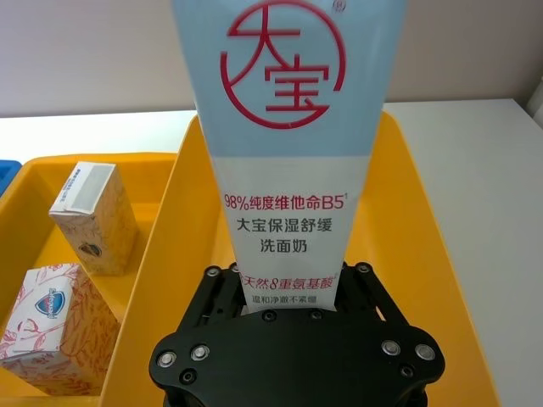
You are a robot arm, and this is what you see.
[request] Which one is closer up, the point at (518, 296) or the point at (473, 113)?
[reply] The point at (518, 296).
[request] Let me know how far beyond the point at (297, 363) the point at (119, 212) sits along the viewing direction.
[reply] 21.6 centimeters.
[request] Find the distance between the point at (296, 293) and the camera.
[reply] 12.3 centimeters.
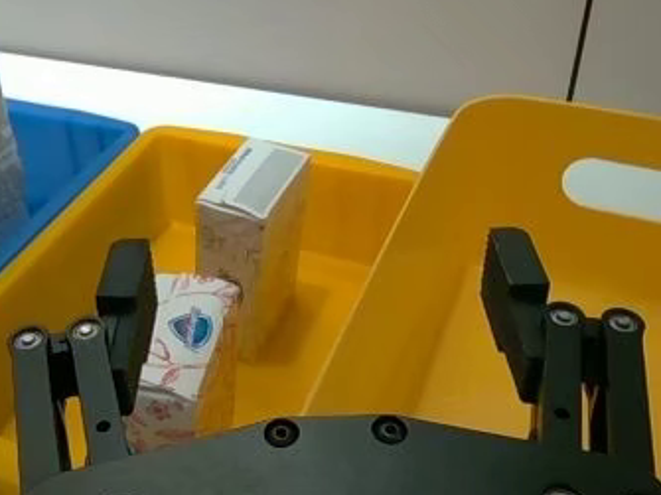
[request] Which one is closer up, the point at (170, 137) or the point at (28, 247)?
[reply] The point at (28, 247).
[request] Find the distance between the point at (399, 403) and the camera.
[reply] 39.0 centimeters.
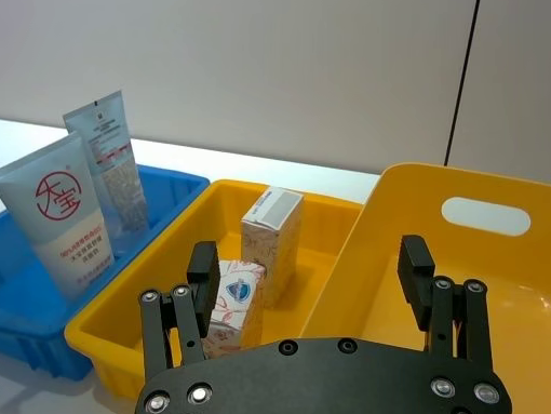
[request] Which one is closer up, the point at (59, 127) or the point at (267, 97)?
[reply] The point at (267, 97).
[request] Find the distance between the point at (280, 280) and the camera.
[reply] 41.2 centimeters.
